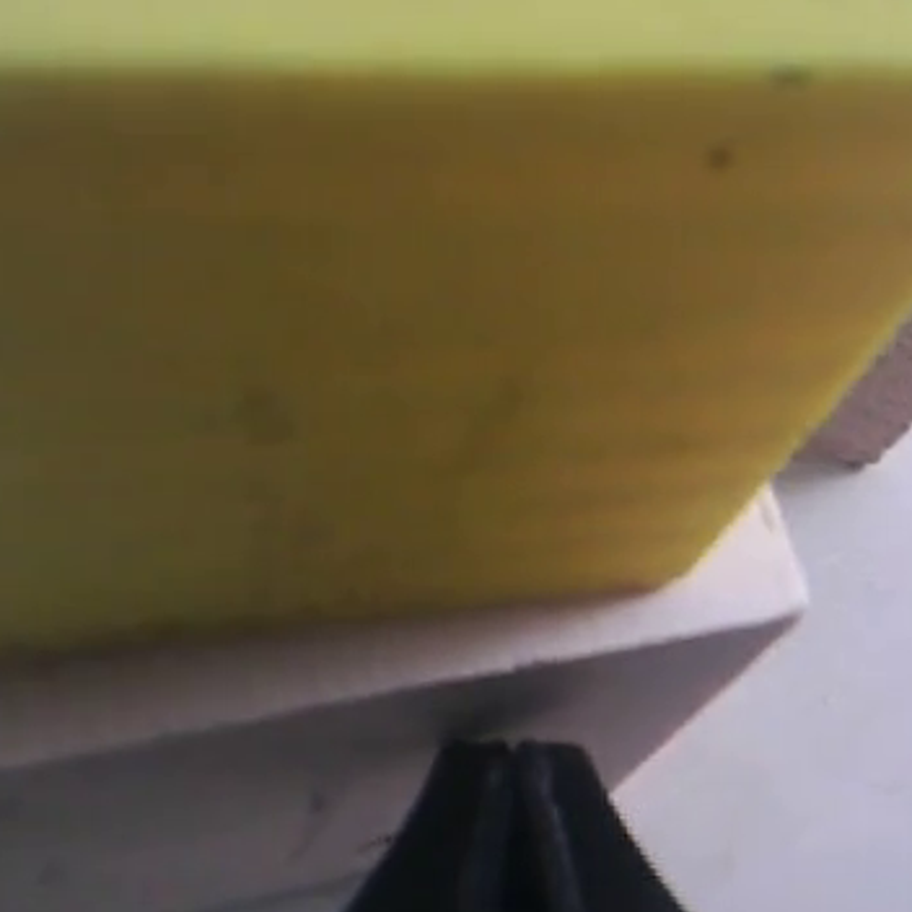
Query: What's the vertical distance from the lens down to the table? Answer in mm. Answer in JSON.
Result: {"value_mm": 172}
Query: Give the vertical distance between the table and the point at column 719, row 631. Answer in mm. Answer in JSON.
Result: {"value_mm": 80}
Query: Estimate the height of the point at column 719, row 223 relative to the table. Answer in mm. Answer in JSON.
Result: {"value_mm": 128}
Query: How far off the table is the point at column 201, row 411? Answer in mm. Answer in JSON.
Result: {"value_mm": 114}
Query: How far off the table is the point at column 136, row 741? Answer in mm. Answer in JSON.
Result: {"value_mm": 80}
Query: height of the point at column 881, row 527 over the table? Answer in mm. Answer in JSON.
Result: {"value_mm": 0}
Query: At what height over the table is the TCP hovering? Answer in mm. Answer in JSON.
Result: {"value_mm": 55}
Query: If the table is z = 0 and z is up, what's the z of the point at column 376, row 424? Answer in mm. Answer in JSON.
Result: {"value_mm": 112}
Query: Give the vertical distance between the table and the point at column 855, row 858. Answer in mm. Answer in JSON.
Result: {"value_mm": 0}
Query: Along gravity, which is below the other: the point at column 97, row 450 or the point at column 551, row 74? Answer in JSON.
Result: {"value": "point at column 97, row 450"}
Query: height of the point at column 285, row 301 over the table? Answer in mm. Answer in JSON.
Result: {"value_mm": 123}
